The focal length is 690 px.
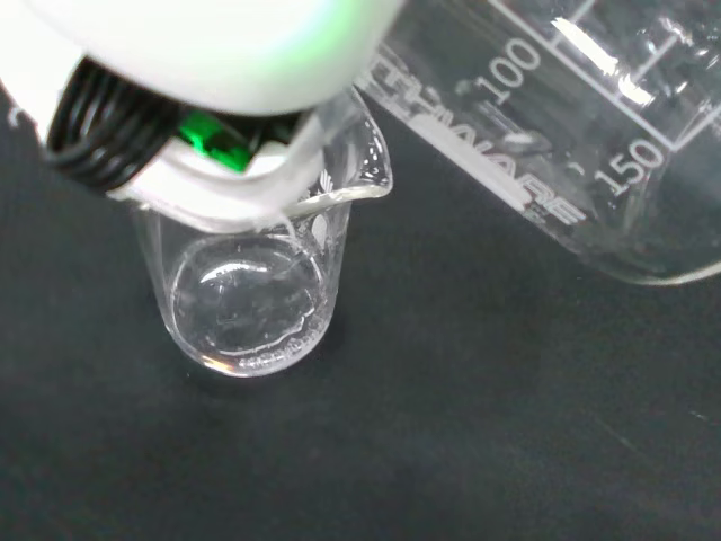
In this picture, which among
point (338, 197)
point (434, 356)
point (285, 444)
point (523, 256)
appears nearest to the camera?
point (338, 197)

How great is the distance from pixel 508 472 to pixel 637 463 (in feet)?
0.158

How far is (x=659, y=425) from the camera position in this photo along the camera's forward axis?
0.258m

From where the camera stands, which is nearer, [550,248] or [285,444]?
[285,444]

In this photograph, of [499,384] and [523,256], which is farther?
[523,256]

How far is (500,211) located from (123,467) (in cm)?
18.2

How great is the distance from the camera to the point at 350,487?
0.231 metres

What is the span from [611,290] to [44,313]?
220mm

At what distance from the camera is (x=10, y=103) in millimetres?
294

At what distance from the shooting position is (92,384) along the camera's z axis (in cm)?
23.8

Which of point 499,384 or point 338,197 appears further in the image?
point 499,384

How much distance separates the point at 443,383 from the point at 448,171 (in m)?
0.103

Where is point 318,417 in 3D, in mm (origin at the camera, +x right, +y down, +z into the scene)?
(-16, 51, 242)

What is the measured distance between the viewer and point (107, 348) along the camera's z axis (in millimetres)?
245

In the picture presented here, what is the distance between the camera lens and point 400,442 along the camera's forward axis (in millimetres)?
241

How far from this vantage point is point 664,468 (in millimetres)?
249

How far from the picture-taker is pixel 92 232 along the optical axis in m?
0.269

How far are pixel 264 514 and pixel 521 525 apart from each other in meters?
0.085

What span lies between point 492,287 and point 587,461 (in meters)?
0.075

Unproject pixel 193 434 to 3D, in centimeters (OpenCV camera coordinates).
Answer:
(-5.7, 5.5, 23.3)

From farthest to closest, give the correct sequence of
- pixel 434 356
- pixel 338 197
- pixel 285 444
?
1. pixel 434 356
2. pixel 285 444
3. pixel 338 197

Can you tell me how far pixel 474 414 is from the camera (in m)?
0.250

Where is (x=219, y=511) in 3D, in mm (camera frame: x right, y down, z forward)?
(-46, 77, 221)
